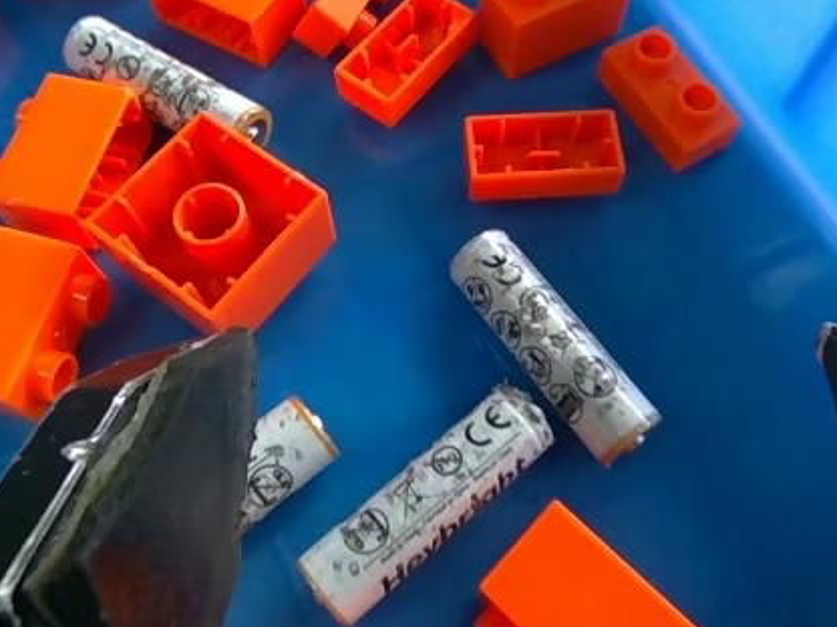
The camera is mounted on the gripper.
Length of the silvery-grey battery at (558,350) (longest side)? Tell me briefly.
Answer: About 1.8 in, I think.
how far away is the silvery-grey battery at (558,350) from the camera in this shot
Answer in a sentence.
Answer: I'd say 5.5 in.
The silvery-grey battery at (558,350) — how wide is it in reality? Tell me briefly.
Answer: Roughly 0.5 in.
